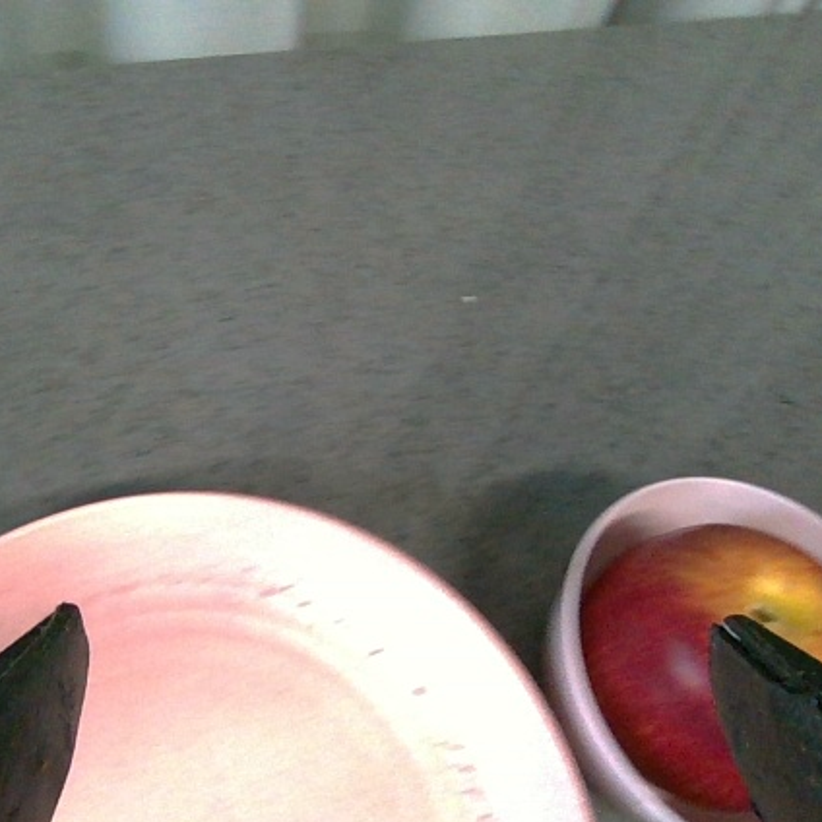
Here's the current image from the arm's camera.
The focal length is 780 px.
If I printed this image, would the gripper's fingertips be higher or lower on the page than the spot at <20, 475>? lower
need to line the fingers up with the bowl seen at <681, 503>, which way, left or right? right
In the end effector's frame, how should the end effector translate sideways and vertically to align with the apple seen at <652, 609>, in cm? 8.7 cm to the right, then 7.5 cm down
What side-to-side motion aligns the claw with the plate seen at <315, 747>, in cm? 1.1 cm to the left
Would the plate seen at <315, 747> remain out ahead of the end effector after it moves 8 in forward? nope
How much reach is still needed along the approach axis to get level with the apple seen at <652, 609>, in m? 0.096 m
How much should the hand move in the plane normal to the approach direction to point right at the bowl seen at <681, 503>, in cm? 11.1 cm to the right, then 6.6 cm down
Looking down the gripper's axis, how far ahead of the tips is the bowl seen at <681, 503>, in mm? 139 mm
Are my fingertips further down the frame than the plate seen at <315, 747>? nope
